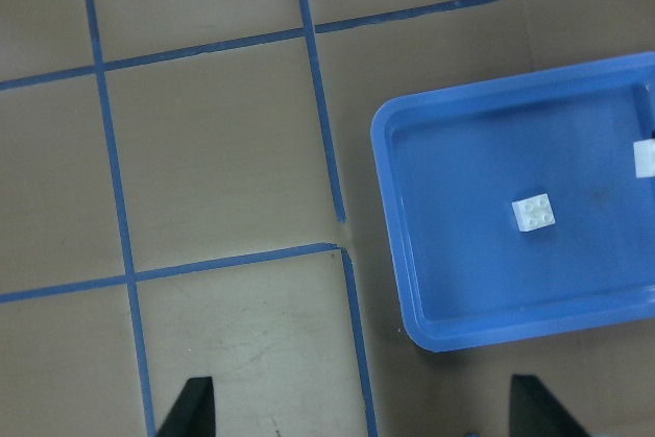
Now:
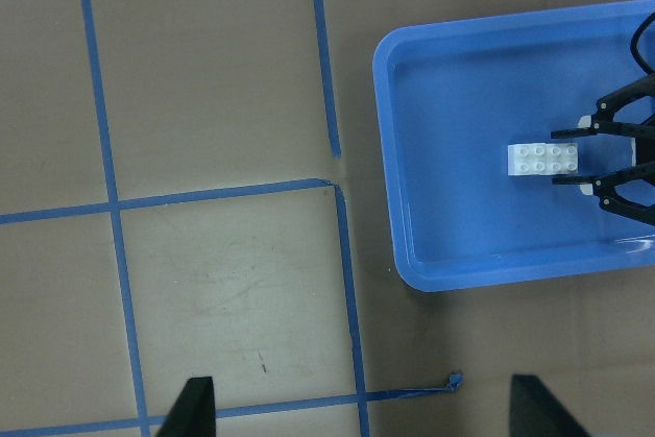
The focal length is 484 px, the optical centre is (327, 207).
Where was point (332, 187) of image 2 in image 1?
[339, 250]
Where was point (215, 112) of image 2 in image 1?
[224, 184]
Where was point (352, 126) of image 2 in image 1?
[354, 191]
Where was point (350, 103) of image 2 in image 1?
[352, 170]
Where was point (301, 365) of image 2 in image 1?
[316, 430]
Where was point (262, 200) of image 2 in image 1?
[271, 266]
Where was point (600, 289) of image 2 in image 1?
[613, 341]
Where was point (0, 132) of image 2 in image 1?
[24, 213]
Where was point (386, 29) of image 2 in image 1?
[382, 99]
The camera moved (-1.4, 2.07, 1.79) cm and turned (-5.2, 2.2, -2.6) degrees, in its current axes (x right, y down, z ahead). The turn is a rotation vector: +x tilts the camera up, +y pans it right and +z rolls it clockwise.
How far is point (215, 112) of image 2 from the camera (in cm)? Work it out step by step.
Same point in image 1: (224, 184)
Lens distortion: small
With the camera's turn undone = (224, 184) rotated by (5.2, -2.2, 2.6) degrees = (206, 134)
Shift in y = 134 - 112 = 22 px
Pixels from centre = 134 - 207 = -73 px
Depth = (focal length · move down - pixels from centre · move ahead) / shift = (484 · 2.07 - (-73) · 1.79) / 22 = (1001.88 - (-130.67)) / 22 = 1132.55 / 22 = 51.5 cm
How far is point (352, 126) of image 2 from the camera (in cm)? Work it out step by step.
Same point in image 1: (354, 191)
Lens distortion: small
With the camera's turn undone = (354, 191) rotated by (5.2, -2.2, 2.6) degrees = (337, 148)
Shift in y = 148 - 126 = 22 px
Pixels from centre = 148 - 207 = -59 px
Depth = (focal length · move down - pixels from centre · move ahead) / shift = (484 · 2.07 - (-59) · 1.79) / 22 = (1001.88 - (-105.61)) / 22 = 1107.49 / 22 = 50.3 cm
